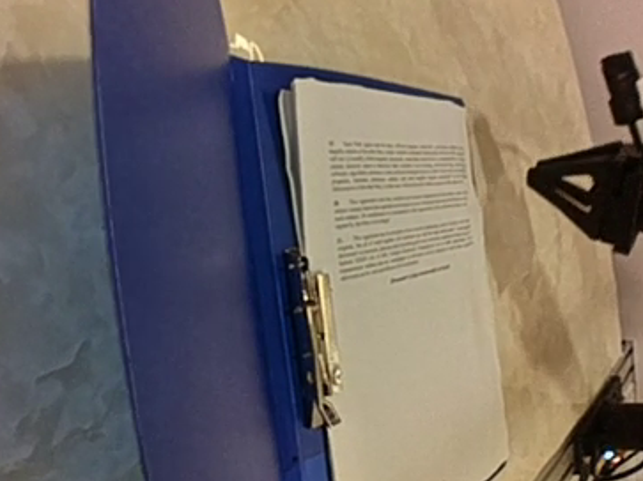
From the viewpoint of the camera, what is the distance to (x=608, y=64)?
409 mm

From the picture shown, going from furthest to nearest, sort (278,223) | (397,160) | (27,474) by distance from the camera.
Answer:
1. (397,160)
2. (278,223)
3. (27,474)

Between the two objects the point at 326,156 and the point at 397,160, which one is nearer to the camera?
the point at 326,156

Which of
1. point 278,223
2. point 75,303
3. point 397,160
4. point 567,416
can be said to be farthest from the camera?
point 567,416

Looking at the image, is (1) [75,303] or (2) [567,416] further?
(2) [567,416]

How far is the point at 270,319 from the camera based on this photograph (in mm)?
305

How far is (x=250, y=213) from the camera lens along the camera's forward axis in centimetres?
30.7

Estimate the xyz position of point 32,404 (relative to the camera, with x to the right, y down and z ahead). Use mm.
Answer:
(-112, 65, 211)

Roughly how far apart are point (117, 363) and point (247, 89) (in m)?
0.156

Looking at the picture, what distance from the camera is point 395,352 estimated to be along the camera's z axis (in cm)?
38.2

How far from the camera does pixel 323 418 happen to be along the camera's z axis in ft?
1.053

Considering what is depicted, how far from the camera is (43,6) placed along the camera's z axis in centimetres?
23.0

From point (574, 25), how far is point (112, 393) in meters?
0.857

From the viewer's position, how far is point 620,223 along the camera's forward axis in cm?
42.4

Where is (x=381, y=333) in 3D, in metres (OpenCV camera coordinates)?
(0.038, 0.058, 0.373)

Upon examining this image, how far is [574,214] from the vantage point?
0.465 m

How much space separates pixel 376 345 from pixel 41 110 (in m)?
0.237

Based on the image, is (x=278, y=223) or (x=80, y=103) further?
(x=278, y=223)

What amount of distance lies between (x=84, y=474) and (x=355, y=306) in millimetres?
186

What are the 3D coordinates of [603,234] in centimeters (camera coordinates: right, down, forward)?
(22.1, -0.4, 43.9)

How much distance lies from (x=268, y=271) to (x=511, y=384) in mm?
314

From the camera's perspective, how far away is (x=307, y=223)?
33.1 cm

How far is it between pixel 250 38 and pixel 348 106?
0.078m
